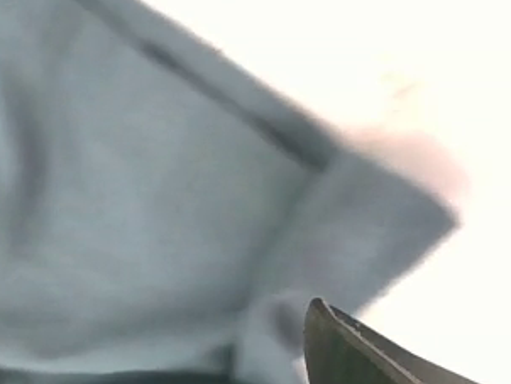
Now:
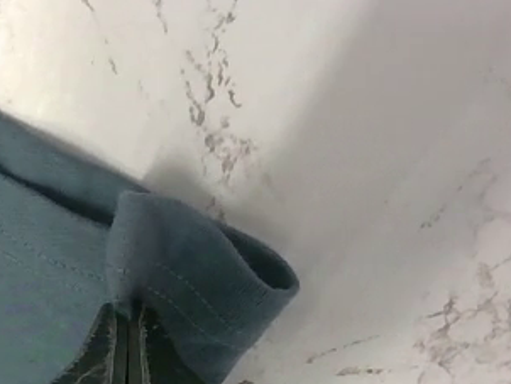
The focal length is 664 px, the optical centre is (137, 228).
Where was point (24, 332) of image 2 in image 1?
[196, 227]
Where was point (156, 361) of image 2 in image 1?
on the gripper
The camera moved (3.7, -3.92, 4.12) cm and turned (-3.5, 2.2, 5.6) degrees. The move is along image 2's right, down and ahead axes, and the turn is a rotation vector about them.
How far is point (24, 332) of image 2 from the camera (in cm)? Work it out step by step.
Match in image 1: (196, 227)
Lens distortion: small
Corrected for the turn = (196, 227) rotated by (3.5, -2.2, -5.6) degrees = (168, 182)
Parallax in y = 182 − 332 = -150 px
Pixels from centre = 182 − 228 = -46 px
Depth = (focal length × move down − pixels from centre × move ahead) ÷ parallax = (664 × (-3.92) − (-46) × 4.12) ÷ (-150) = (-2602.88 − (-189.52)) ÷ (-150) = -2413.36 ÷ (-150) = 16.1 cm
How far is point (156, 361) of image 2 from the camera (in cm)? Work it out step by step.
Match in image 1: it moves with the camera, so can't triangulate
Estimated depth ≈ 10.8 cm
